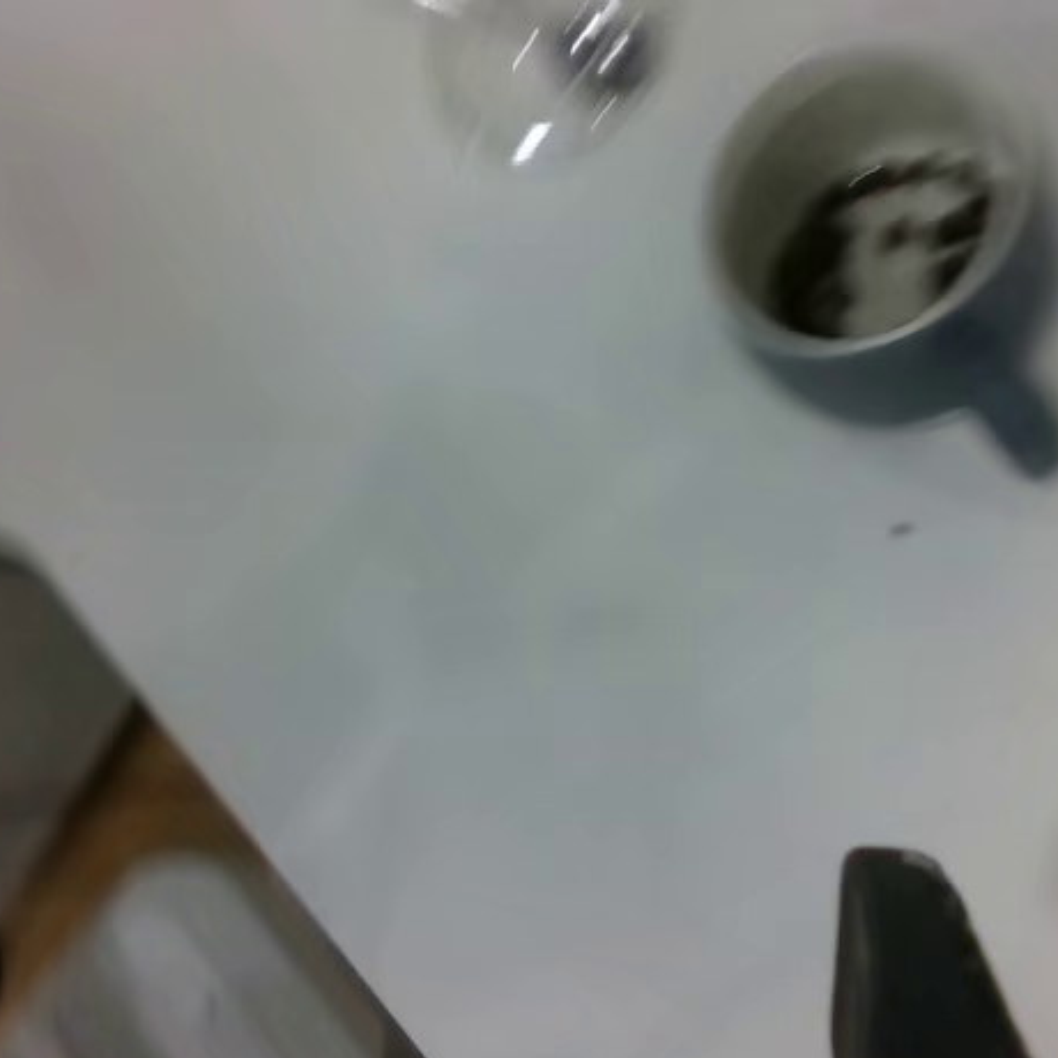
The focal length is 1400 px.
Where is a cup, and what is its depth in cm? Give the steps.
Location: (842, 113)
Endpoints: (855, 51), (896, 424)
Size in the image = sqrt((896 - 855)^2 + (424 - 51)^2) = 375 px
Physical size ≈ 10.5 cm
Distance from the camera = focal length * physical size / size in the image = 1400 * 10.5 / 375 = 39.2 cm
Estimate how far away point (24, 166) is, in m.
0.570
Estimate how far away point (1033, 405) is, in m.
0.398
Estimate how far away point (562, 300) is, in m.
0.472
